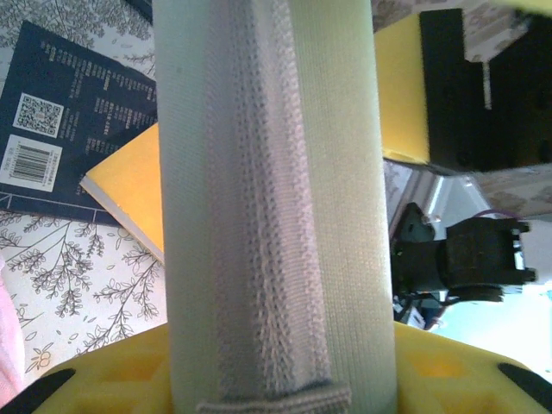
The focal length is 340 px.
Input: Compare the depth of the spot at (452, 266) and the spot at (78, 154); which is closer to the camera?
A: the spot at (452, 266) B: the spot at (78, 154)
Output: B
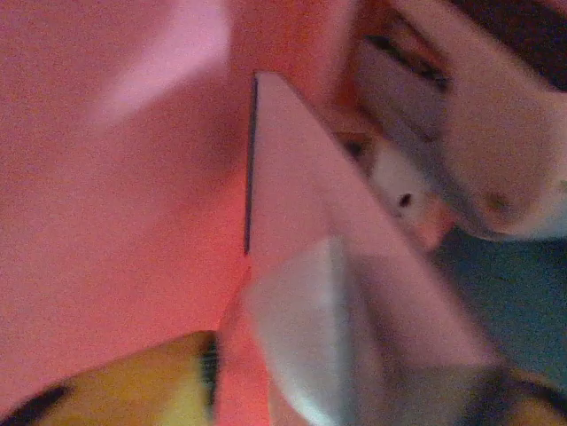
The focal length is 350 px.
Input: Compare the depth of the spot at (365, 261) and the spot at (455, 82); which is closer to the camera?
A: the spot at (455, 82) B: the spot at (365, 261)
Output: B
